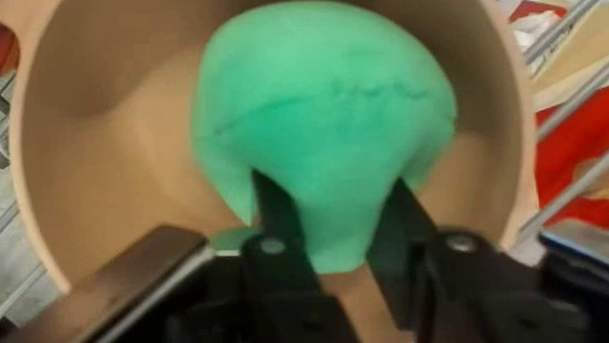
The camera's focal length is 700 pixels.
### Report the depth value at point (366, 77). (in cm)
14.8 cm

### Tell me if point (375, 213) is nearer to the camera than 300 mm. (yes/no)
Yes

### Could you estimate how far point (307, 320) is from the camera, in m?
0.102 m

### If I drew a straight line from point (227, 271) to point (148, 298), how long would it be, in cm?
1.7 cm

